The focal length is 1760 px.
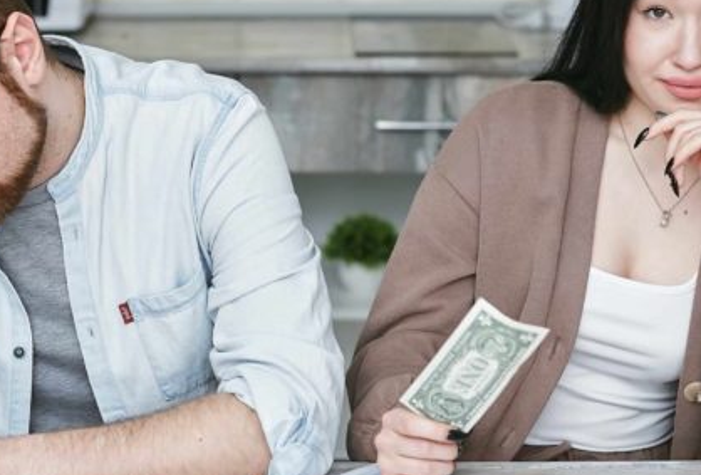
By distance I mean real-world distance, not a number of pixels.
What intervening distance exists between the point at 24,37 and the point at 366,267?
6.32 feet

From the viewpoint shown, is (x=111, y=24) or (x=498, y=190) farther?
(x=111, y=24)

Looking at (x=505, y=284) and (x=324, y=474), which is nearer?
(x=324, y=474)

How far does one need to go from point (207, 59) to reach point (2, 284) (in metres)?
1.57

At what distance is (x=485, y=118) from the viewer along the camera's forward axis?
2215mm

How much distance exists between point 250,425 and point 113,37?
2.09 metres

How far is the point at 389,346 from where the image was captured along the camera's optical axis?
2.09 metres

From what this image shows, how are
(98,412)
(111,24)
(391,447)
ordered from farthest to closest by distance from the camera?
(111,24)
(98,412)
(391,447)

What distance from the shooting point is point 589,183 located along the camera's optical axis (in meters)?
2.19

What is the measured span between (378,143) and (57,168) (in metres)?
1.63

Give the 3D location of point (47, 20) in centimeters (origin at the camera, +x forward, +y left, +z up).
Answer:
(370, 64, 46)

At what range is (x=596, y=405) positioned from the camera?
7.21 feet

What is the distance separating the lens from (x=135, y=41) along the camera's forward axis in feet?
12.1

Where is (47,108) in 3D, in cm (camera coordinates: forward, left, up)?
(193, 33, 14)

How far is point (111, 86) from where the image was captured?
2.01 meters

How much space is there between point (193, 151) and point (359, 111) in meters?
1.57

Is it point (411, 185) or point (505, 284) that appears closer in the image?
point (505, 284)

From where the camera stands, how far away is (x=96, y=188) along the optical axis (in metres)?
1.97

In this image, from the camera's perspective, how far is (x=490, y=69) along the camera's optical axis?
11.5 ft

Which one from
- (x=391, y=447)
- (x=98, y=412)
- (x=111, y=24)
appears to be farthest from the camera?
(x=111, y=24)

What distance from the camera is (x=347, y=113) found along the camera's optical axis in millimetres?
3534

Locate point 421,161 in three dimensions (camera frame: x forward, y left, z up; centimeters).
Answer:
(355, -14, 15)

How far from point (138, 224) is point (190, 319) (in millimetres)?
123
